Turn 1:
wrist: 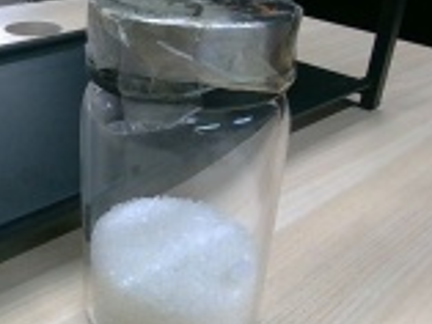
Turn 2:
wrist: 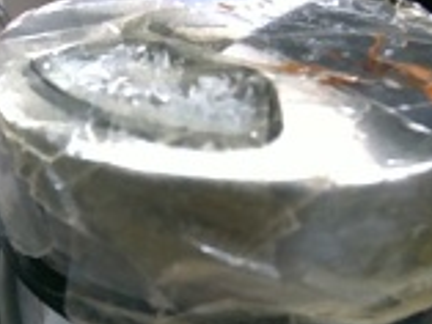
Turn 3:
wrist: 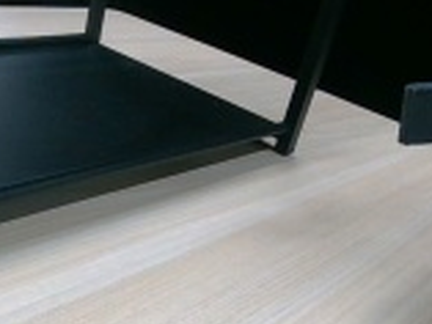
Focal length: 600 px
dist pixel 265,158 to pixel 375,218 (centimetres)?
8.0 cm

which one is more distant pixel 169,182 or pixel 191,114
pixel 191,114

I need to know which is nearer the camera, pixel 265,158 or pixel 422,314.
pixel 422,314

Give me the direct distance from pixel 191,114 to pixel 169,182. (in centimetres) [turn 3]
8.2 cm

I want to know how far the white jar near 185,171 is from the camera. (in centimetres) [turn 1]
15.3 cm

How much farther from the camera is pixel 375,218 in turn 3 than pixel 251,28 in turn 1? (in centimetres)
19.4 cm

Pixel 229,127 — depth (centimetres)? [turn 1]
15.1 cm

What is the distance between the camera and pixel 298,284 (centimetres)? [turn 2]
5.9 cm

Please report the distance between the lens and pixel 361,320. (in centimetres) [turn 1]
21.0 cm

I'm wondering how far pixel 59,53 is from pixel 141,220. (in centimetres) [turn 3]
22.5 cm

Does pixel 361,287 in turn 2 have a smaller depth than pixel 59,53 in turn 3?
yes

